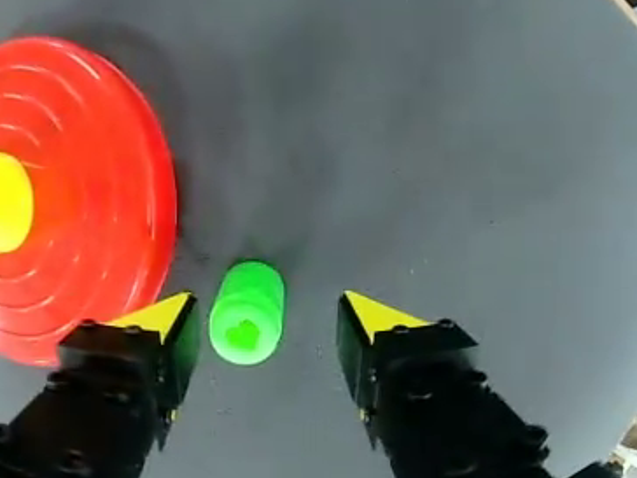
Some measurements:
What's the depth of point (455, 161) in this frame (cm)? 17.4 centimeters
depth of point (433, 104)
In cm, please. 16.9 centimeters
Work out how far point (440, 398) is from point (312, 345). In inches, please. 4.2 inches
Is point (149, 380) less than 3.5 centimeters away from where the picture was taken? nope
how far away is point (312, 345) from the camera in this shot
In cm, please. 17.8 centimeters
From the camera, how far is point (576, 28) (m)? 0.173 meters
